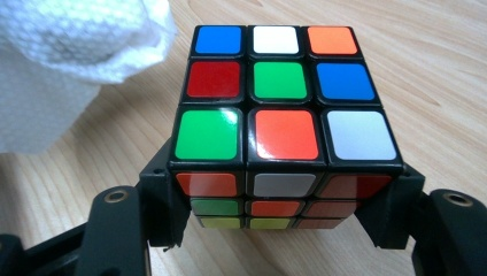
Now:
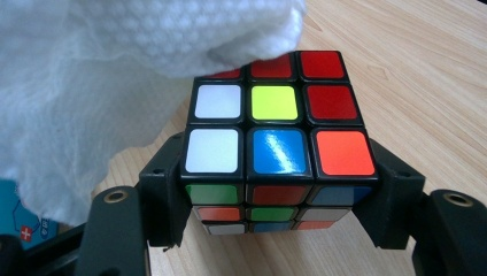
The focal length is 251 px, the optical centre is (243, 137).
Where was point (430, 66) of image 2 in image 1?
[370, 27]
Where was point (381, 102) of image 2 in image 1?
hidden
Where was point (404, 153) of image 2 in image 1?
hidden
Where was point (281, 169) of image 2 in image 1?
moved
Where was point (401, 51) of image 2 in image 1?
[341, 16]
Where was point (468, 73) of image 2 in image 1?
[404, 29]
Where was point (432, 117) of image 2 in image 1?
[377, 74]
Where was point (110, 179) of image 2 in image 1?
[42, 188]
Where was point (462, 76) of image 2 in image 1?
[399, 33]
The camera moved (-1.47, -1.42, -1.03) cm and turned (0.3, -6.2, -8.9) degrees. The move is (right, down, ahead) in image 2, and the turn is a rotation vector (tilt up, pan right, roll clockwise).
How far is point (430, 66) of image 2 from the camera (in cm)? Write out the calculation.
Match in image 1: (370, 27)
Lens distortion: small
Without the rotation = (370, 27) rotated by (-0.3, 6.2, 8.9) degrees = (423, 46)
Shift in y = 46 − 66 = -20 px
Pixels from centre = 46 − 137 = -91 px
Depth = (focal length × move down − pixels from centre × move ahead) ÷ shift = (251 × (-1.42) − (-91) × (-1.03)) ÷ (-20) = (-356.42 − 93.73) ÷ (-20) = -450.15 ÷ (-20) = 22.5 cm
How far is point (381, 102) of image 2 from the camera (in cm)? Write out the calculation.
Match in image 1: hidden, so can't triangulate
Estimated depth ≈ 19.5 cm
